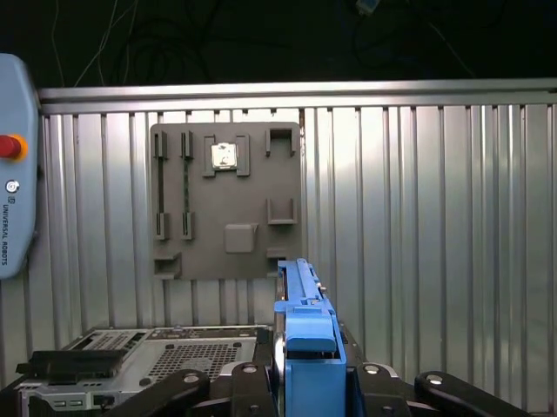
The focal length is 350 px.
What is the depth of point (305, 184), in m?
0.489
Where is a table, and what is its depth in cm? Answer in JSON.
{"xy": [435, 217], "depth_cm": 49.4}
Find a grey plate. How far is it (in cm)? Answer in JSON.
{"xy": [226, 201], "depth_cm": 47.5}
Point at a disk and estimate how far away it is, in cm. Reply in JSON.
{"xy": [305, 340], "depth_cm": 11.4}
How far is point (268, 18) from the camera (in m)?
1.299
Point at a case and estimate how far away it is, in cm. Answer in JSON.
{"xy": [131, 351], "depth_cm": 40.3}
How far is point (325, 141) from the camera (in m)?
0.488
